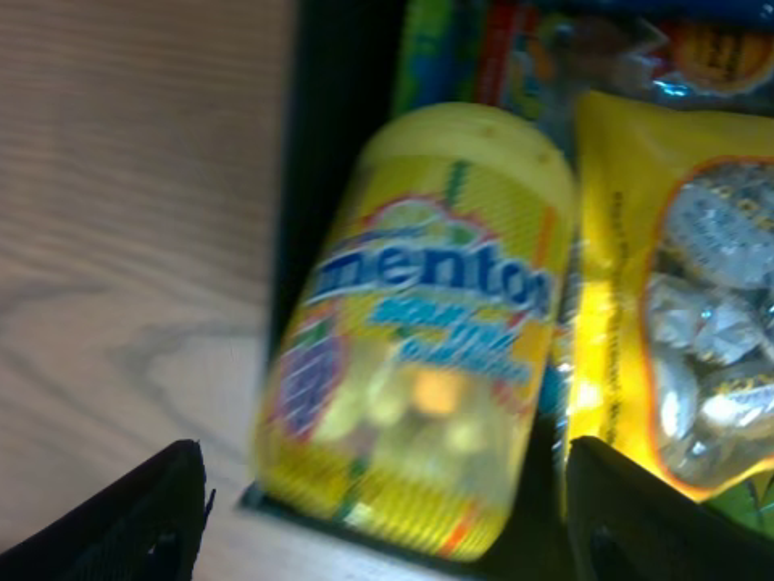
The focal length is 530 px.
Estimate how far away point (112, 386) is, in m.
0.241
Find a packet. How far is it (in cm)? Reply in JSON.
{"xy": [736, 357], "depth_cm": 11.2}
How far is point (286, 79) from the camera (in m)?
0.183
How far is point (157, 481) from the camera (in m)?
0.078
